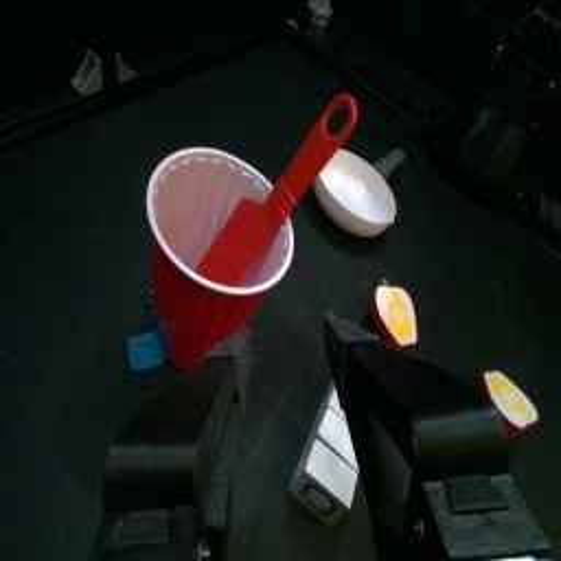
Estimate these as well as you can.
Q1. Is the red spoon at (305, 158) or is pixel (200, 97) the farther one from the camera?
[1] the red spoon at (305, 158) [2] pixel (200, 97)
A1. [2] pixel (200, 97)

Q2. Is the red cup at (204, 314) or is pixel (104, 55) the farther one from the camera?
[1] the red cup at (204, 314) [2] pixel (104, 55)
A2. [2] pixel (104, 55)

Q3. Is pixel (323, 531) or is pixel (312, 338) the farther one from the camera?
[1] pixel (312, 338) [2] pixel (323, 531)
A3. [1] pixel (312, 338)

